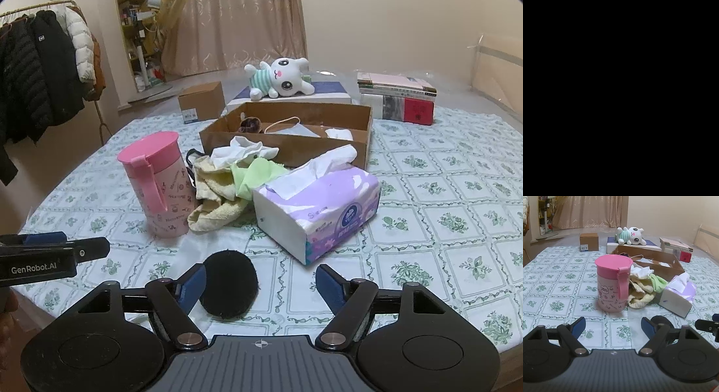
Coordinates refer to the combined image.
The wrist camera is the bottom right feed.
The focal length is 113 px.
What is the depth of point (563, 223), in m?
1.798
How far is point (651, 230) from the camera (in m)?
1.359
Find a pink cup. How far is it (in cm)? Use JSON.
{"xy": [613, 283], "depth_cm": 25.2}
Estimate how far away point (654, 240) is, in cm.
109.3
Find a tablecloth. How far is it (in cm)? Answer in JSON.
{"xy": [541, 286], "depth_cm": 37.5}
